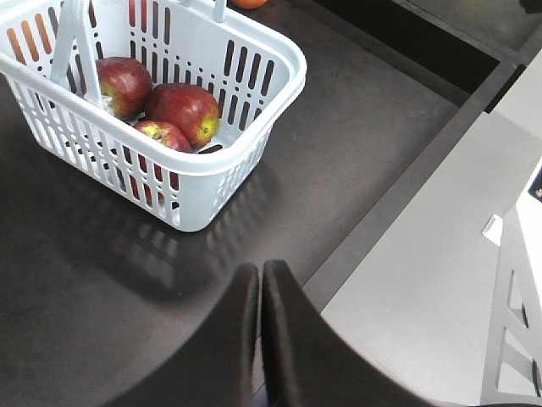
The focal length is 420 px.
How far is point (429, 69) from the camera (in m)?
0.69
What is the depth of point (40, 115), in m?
0.40
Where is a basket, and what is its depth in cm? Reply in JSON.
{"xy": [190, 41], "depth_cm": 47.0}
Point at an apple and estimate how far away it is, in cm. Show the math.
Pixel: (185, 105)
Edge pixels: (154, 89), (216, 129)
Apparent span = √((216 - 154)² + (129 - 89)²) = 74 px
Actual span ≈ 8.3 cm
Distance from the camera = focal length × actual span / apparent span = 420 × 8.3 / 74 = 47.1 cm
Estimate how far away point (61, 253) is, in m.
0.41
